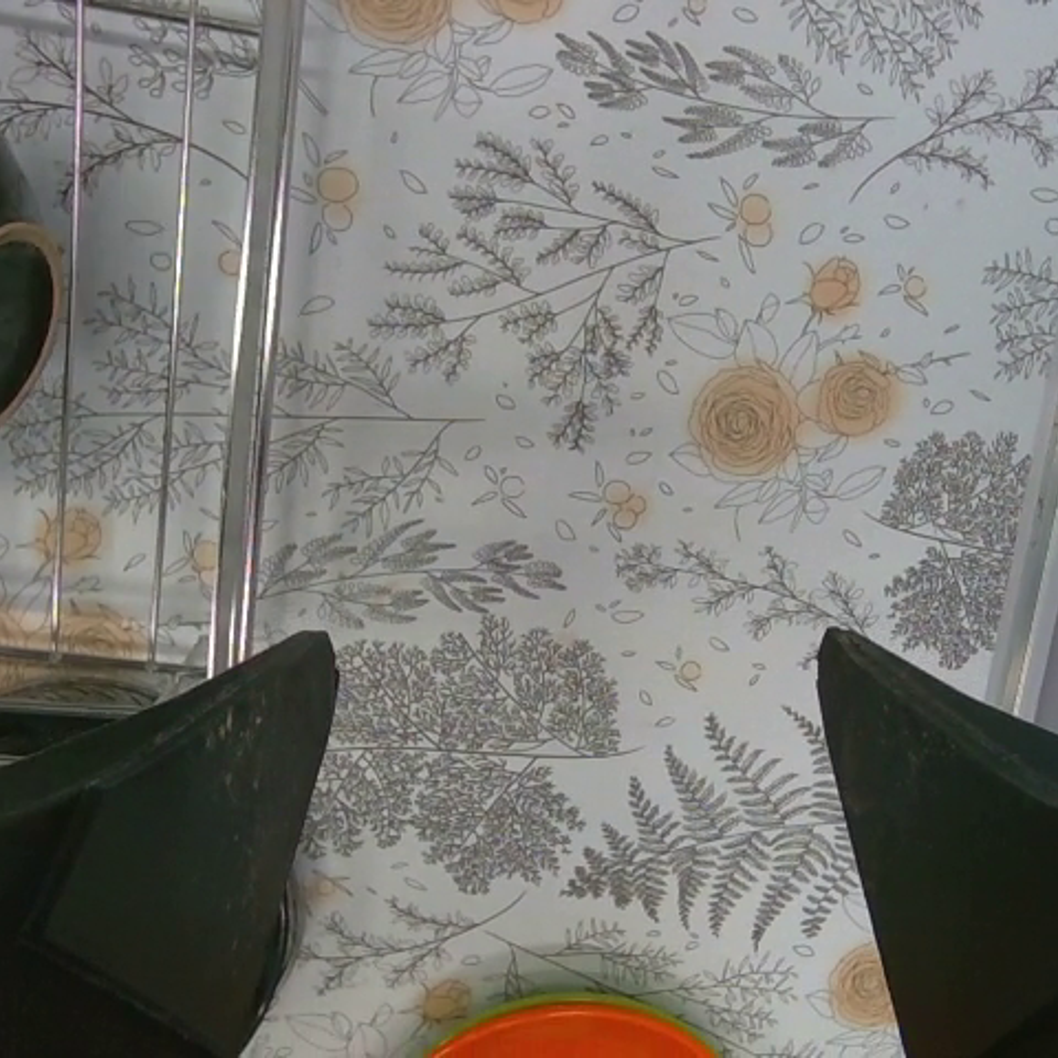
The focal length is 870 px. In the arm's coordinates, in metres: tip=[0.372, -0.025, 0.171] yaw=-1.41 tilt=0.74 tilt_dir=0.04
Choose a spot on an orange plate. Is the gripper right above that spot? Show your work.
Orange plate: pixel (554, 1023)
Going straight down, the gripper lands at: (531, 530)
Error right in the image ≈ 0.006 m
Error up in the image ≈ -0.179 m
Image right, in the arm's axes = (cos(yaw), sin(yaw)) = (cos(-1.41), sin(-1.41)) = (0.160, -0.987)
Image up, in the arm's axes = (-sin(yaw), cos(yaw)) = (0.987, 0.160)
Move = error right × image right + error up × image up = 0.006 × (0.160, -0.987) + (-0.179) × (0.987, 0.160) = (-0.176, -0.035) m
Target = tip + move = (0.372, -0.025) + (-0.176, -0.035) = (0.196, -0.060) m
Distance to move = √((-0.176)² + (-0.035)²) = 0.179 m
Lined up (within 0.02 m)? 0.179 ≥ 0.02, so no
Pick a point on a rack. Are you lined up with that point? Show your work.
Rack: pixel (276, 31)
Going straight down, the gripper lands at: (531, 530)
Error right in the image ≈ -0.080 m
Error up in the image ≈ 0.160 m
Image right, in the arm's axes = (cos(yaw), sin(yaw)) = (cos(-1.41), sin(-1.41)) = (0.160, -0.987)
Image up, in the arm's axes = (-sin(yaw), cos(yaw)) = (0.987, 0.160)
Move = error right × image right + error up × image up = -0.080 × (0.160, -0.987) + 0.160 × (0.987, 0.160) = (0.145, 0.105) m
Target = tip + move = (0.372, -0.025) + (0.145, 0.105) = (0.517, 0.080) m
Distance to move = √(0.145² + 0.105²) = 0.179 m
Lined up (within 0.02 m)? 0.179 ≥ 0.02, so no
